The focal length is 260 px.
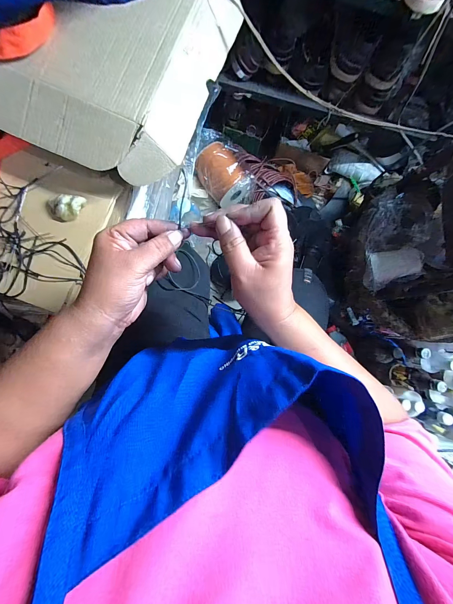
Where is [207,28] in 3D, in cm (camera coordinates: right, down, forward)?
(-2.5, -36.6, 34.9)

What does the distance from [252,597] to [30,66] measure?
522 mm

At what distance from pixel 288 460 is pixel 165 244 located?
0.20 metres

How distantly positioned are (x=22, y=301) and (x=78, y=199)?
0.526ft

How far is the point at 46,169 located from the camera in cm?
37.2

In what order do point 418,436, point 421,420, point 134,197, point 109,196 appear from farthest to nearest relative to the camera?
point 421,420, point 134,197, point 109,196, point 418,436

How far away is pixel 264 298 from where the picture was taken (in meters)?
0.24

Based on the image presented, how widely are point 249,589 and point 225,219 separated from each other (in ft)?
0.81

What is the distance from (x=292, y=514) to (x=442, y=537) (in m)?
0.09

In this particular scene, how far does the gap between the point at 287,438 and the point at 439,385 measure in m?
0.74

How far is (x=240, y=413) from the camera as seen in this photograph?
0.18 meters

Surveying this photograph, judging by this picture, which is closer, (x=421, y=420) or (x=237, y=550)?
(x=237, y=550)

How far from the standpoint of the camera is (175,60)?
327 millimetres

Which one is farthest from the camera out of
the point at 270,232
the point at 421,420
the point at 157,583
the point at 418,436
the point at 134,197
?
the point at 421,420

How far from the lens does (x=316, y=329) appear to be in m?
0.28

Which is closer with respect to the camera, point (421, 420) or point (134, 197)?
point (134, 197)

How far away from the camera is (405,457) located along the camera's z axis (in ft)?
0.74

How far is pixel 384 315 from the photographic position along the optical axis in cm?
59.3

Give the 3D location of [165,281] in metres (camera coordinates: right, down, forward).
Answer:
(-0.100, -0.033, 0.428)

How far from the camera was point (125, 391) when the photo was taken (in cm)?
23.6

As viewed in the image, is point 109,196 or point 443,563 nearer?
point 443,563

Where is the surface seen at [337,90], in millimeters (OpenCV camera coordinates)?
(260, -497, 610)

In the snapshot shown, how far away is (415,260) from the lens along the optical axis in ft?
1.72
